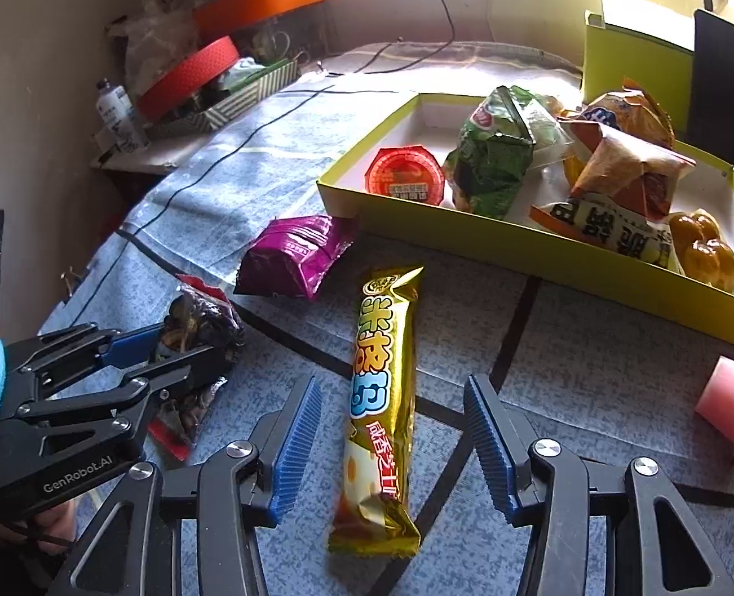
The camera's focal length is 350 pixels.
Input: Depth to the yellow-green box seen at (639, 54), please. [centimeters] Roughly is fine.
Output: The z-distance from the camera to the yellow-green box seen at (639, 54) is 20 centimeters.
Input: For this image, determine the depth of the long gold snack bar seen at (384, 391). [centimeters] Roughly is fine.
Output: The distance between the lens and the long gold snack bar seen at (384, 391) is 12 centimeters.
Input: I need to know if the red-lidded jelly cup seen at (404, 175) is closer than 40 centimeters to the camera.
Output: yep
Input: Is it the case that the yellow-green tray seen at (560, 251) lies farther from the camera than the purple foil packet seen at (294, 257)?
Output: nope
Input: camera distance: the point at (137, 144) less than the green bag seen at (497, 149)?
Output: nope
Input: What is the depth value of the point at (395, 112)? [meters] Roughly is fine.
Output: The point at (395, 112) appears at a camera distance of 0.24 meters.
